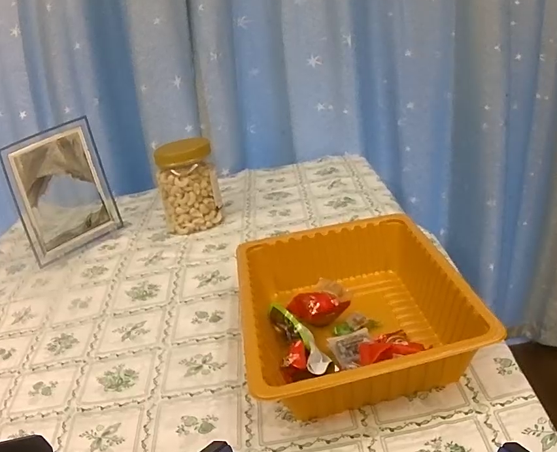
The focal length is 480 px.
<question>Which one is farther, camera-wise: pixel column 269, row 162 or pixel column 236, row 440?</question>
<answer>Pixel column 269, row 162</answer>
<question>Which one is farther, camera-wise: pixel column 76, row 138 or pixel column 275, row 9?</question>
<answer>Pixel column 275, row 9</answer>
<question>Which one is farther, camera-wise: pixel column 518, row 78 or pixel column 217, row 335?</question>
<answer>Pixel column 518, row 78</answer>
<question>Camera distance of pixel column 151, row 242? A rough figure will do.</question>
<answer>About 79 centimetres</answer>
